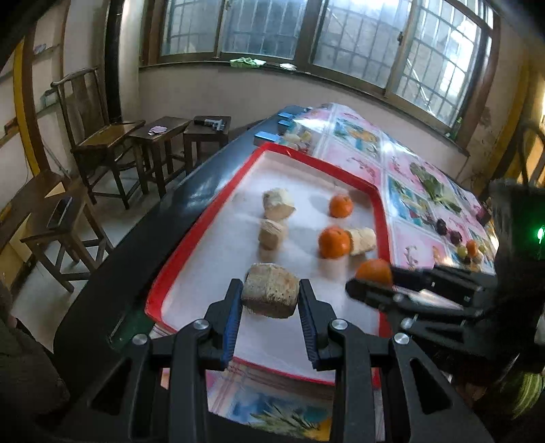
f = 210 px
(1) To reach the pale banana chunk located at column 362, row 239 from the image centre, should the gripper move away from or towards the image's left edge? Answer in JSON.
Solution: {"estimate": "away from"}
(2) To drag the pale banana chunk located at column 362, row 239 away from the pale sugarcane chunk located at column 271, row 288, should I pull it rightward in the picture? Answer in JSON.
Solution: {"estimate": "yes"}
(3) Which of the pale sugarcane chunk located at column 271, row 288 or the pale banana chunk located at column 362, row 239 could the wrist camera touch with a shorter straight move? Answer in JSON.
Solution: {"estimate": "the pale sugarcane chunk"}
